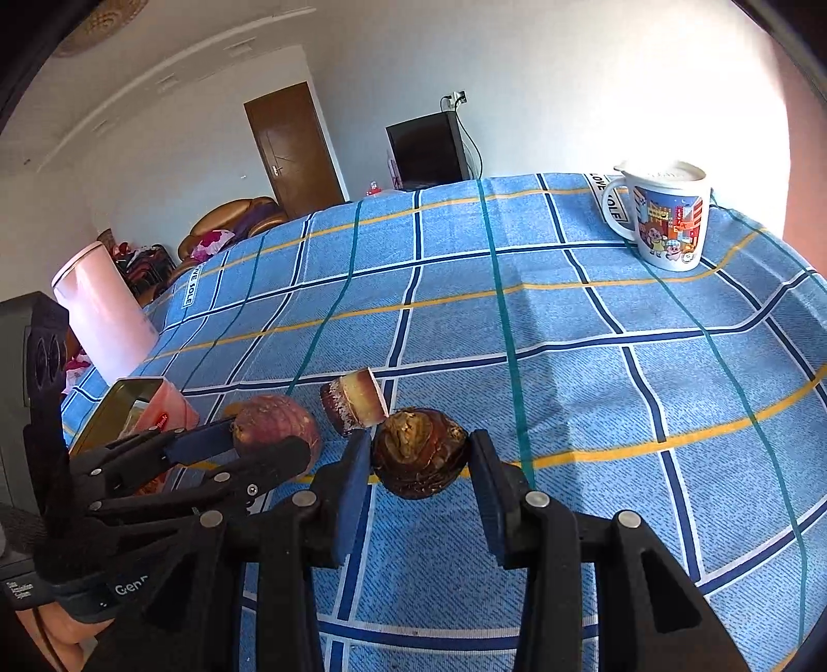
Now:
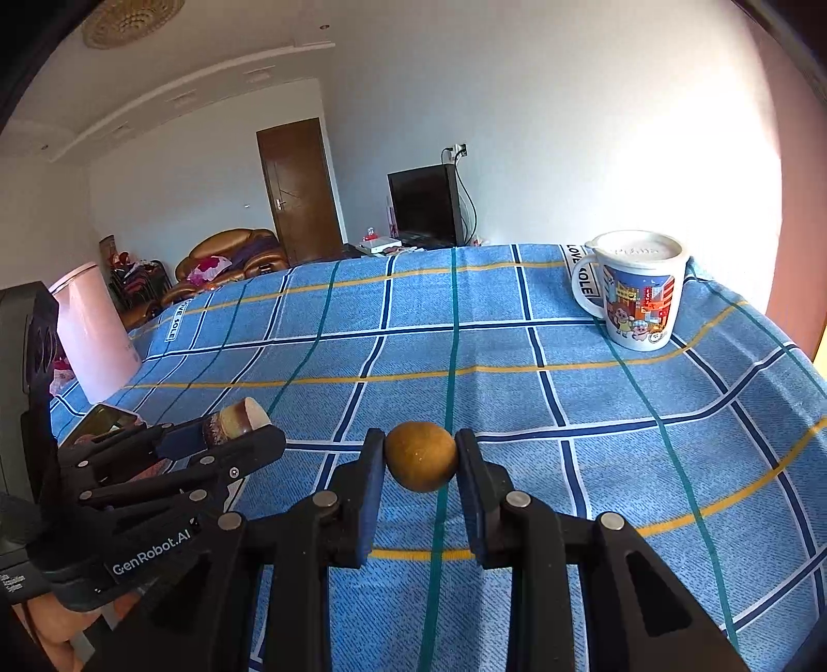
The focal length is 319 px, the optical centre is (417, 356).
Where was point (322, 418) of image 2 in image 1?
[371, 348]
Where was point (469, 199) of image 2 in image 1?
[473, 145]
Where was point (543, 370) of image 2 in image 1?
[588, 286]
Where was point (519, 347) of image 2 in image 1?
[559, 266]
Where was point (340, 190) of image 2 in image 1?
[337, 150]
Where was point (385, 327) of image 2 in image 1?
[420, 257]
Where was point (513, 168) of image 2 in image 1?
[516, 112]
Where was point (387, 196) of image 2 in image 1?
[387, 149]
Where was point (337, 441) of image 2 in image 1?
[393, 366]
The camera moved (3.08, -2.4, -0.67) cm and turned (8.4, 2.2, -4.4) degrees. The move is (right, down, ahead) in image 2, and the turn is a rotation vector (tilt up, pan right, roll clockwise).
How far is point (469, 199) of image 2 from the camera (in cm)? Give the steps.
Same point in image 1: (473, 145)
Lens distortion: too large to triangulate
Depth ~ 153.0 cm
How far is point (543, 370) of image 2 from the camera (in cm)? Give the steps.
Same point in image 1: (588, 286)
Lens distortion: too large to triangulate
Depth ~ 24.9 cm
